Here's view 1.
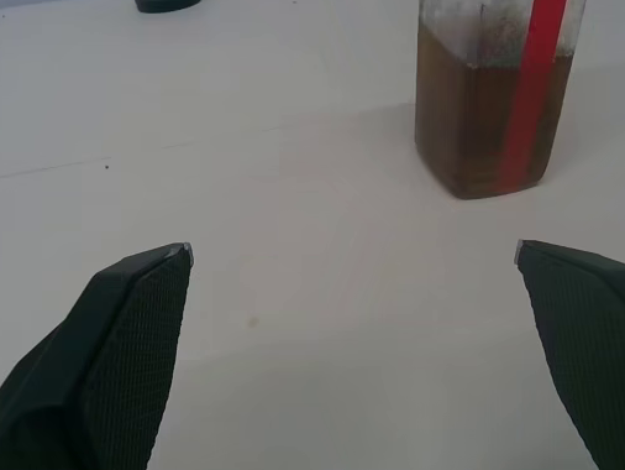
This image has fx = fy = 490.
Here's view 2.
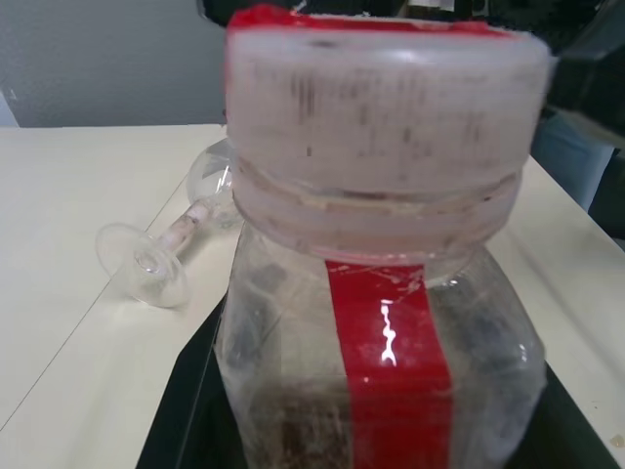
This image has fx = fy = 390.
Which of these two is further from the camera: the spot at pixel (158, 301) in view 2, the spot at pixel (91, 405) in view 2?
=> The more distant is the spot at pixel (158, 301) in view 2.
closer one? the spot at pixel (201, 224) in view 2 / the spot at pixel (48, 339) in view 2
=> It's the spot at pixel (48, 339) in view 2.
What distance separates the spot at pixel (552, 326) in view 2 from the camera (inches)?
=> 9.4 inches.
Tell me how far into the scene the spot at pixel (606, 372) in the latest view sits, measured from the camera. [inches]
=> Around 8.3 inches.
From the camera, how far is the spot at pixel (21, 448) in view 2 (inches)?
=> About 7.7 inches.
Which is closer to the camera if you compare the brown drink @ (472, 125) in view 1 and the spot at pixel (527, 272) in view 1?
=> Pretty sure it's the spot at pixel (527, 272) in view 1.
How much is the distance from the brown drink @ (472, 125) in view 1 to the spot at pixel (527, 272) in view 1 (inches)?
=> They're about 4.0 inches apart.
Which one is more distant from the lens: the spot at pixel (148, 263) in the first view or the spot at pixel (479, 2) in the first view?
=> The spot at pixel (479, 2) in the first view is farther.
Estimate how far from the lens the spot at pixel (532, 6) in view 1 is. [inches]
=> 6.2 inches or so.
